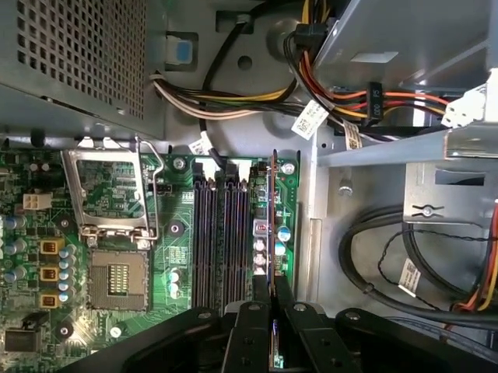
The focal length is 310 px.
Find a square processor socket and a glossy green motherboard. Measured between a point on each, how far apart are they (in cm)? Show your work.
Square processor socket: pixel (118, 284), depth: about 20.7 cm
Glossy green motherboard: pixel (54, 276), depth: about 20.2 cm
Offset across the image: about 4.1 cm
Depth offset = 20.7 - 20.2 = 0.5 cm
Straight-line distance = sqrt(offset across the image^2 + depth offset^2) = sqrt(4.1^2 + 0.5^2) = 4.1 cm
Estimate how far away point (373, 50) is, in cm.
13.5
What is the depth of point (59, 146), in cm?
21.1
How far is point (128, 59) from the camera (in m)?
0.148
